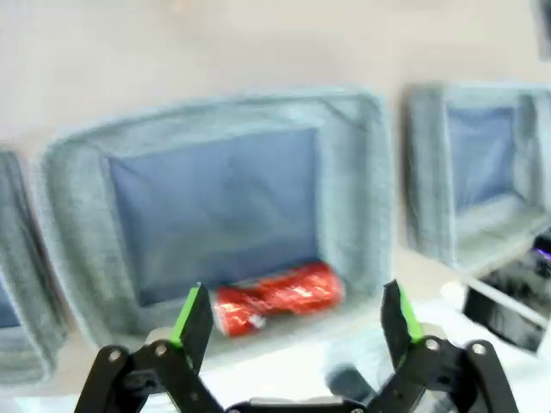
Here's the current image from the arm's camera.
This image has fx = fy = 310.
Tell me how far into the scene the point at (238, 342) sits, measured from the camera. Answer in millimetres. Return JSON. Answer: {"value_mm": 282}
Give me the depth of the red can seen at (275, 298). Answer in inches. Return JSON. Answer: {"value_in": 11.5}
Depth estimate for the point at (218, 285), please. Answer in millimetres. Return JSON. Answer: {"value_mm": 319}
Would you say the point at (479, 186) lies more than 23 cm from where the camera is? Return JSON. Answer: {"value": true}
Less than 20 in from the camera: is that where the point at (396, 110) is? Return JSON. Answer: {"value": true}
